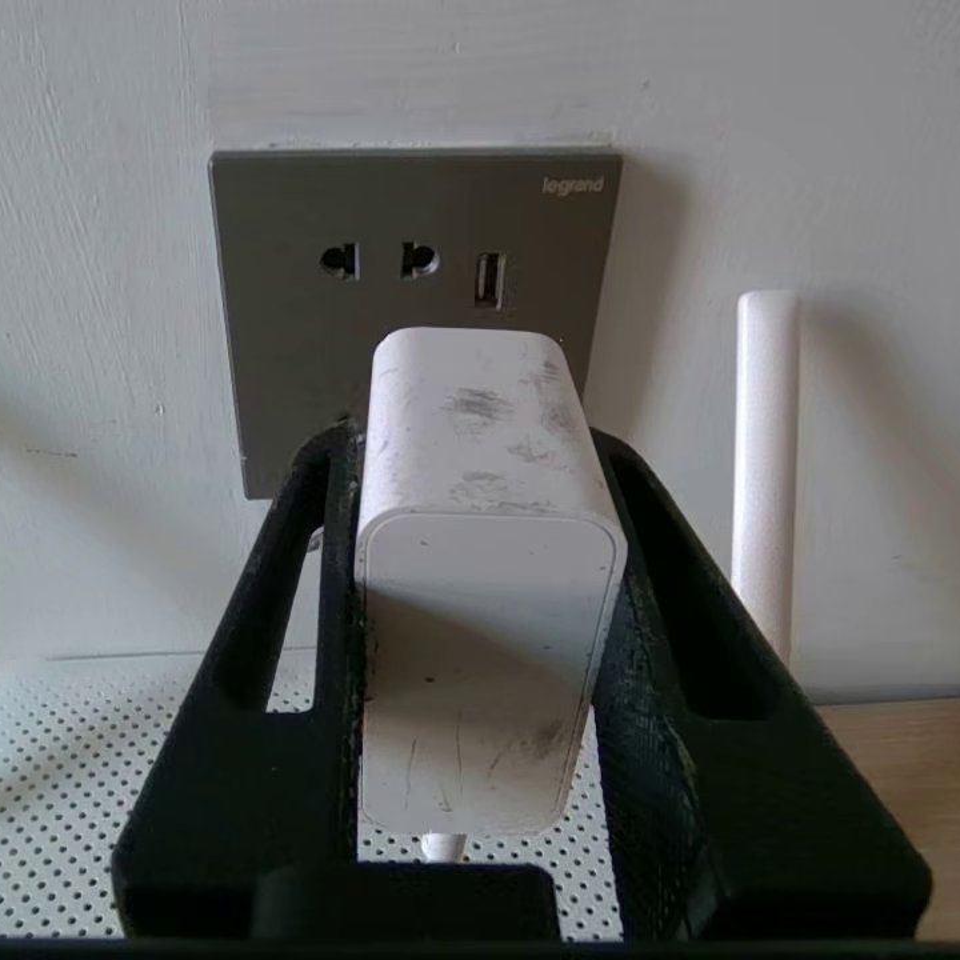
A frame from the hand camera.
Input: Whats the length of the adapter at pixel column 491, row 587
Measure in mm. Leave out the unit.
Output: 70
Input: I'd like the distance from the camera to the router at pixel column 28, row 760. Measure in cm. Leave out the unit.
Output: 23.8
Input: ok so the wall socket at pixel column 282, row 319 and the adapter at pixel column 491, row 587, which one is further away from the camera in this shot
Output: wall socket
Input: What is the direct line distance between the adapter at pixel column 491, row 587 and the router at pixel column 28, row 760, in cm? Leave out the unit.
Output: 19.0
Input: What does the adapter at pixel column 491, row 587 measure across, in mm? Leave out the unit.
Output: 29
